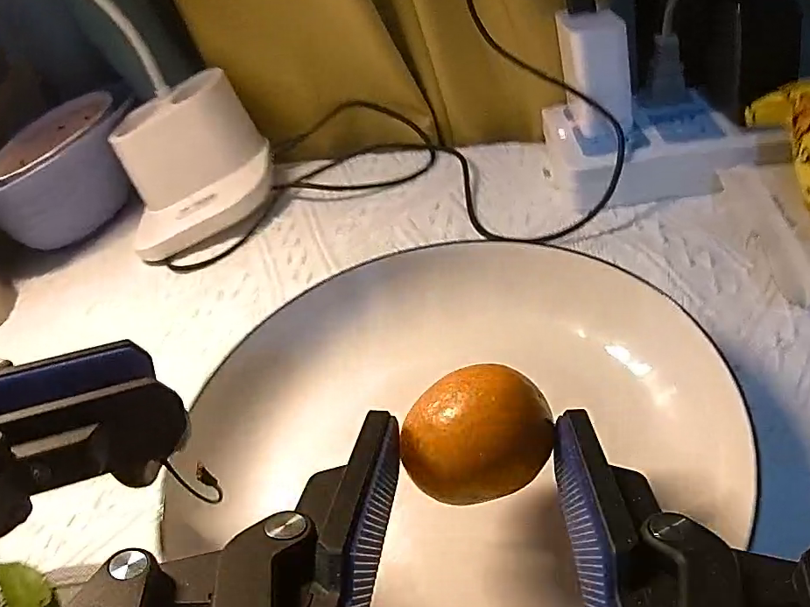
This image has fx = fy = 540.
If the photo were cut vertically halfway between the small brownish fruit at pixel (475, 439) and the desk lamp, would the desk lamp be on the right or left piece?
Left.
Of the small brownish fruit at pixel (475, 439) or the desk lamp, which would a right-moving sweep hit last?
The small brownish fruit.
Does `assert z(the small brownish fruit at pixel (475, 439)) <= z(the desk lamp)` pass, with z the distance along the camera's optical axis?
Yes.
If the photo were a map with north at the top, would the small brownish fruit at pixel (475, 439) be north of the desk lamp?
No.
